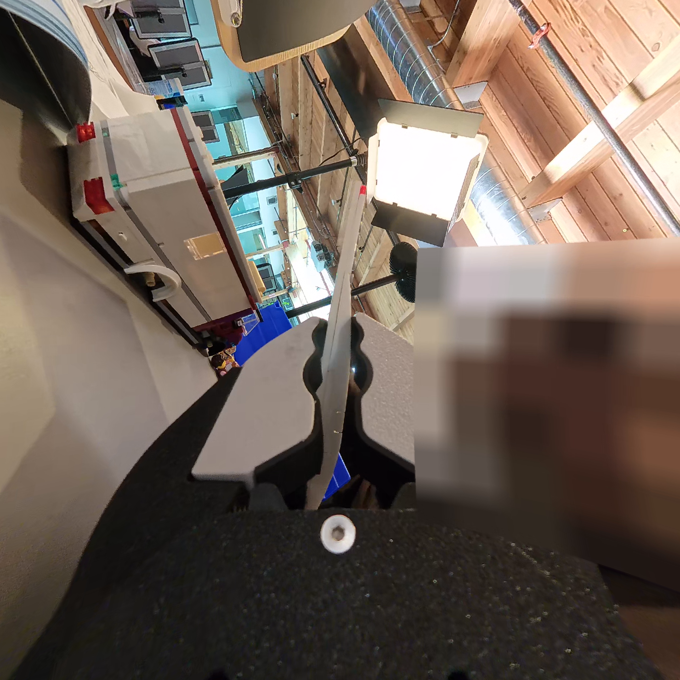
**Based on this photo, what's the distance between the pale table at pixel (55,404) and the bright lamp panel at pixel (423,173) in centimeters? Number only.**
85.4

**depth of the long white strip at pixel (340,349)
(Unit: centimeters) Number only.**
12.1

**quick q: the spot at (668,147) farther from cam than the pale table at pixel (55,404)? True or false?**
true

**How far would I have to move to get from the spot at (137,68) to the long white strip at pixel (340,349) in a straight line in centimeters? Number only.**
277.1

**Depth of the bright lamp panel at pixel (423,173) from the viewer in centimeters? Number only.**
74.2

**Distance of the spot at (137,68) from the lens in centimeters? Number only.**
183.2

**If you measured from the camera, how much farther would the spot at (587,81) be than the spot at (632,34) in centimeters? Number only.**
24.9

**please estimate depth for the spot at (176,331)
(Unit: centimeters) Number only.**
22.0

